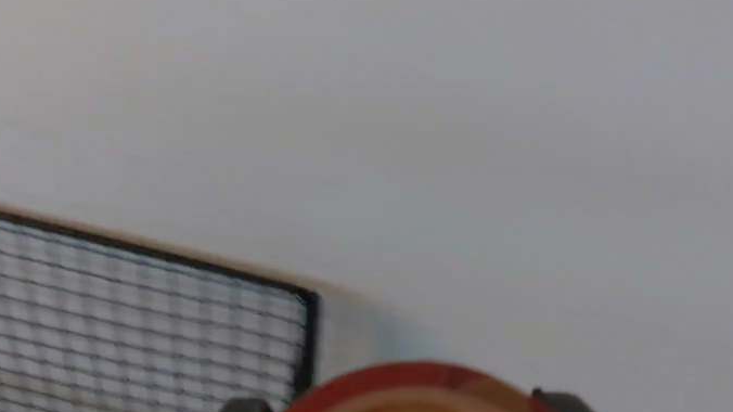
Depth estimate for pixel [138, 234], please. 418 mm or so.
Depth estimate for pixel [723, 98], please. 318 mm or so.
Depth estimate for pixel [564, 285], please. 389 mm or so.
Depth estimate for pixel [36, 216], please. 423 mm or so.
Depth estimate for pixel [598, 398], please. 435 mm or so.
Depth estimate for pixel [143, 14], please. 338 mm or so.
